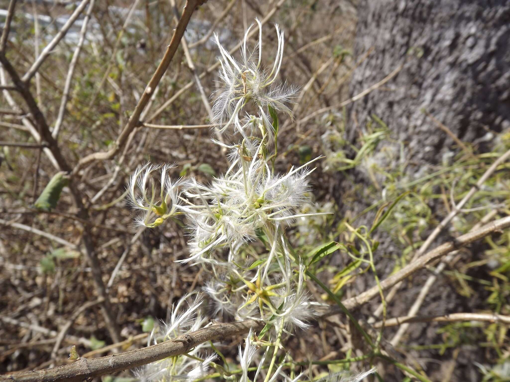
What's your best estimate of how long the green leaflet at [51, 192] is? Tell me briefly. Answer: It's 1.2 inches long.
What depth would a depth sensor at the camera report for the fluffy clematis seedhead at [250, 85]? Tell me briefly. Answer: It's about 6.6 inches away.
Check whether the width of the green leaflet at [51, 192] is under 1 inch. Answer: yes
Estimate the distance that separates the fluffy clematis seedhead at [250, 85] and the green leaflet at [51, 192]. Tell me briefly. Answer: I get 6.6 inches.
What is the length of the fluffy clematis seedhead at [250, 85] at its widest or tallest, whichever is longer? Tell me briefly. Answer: I make the fluffy clematis seedhead at [250, 85] about 2.0 inches.
